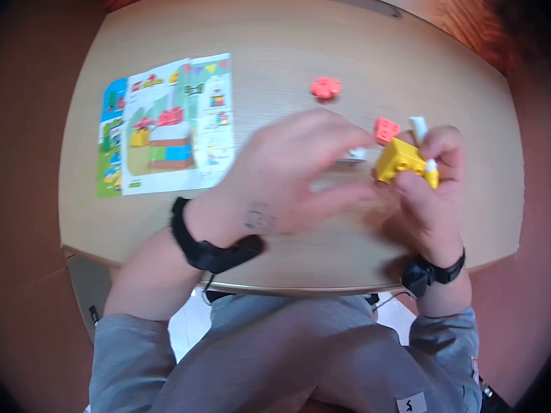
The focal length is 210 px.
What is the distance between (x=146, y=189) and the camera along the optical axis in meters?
0.258

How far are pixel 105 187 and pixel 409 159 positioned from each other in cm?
38.9

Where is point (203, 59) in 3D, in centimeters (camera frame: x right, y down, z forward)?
(-10.3, -21.4, 24.2)

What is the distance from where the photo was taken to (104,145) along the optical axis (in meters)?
0.248

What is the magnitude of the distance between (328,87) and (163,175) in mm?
249

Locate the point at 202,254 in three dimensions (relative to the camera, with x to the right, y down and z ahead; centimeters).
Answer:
(-6.6, 4.5, 18.3)

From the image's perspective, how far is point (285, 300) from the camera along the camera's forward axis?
0.329 metres

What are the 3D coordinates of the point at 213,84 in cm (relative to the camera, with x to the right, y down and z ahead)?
(-8.5, -16.9, 25.0)

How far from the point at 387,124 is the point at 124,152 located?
0.380 m

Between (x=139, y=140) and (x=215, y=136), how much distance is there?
12.1 cm

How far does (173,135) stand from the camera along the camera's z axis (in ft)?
0.824

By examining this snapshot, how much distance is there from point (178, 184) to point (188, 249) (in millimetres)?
114

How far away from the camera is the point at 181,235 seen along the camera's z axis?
0.605 feet

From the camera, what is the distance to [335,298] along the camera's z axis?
31.0 centimetres

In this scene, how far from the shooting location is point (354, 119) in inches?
9.87

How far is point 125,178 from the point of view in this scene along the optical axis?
255 millimetres

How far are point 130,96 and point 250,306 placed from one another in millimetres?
397

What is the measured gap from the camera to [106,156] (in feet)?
0.824
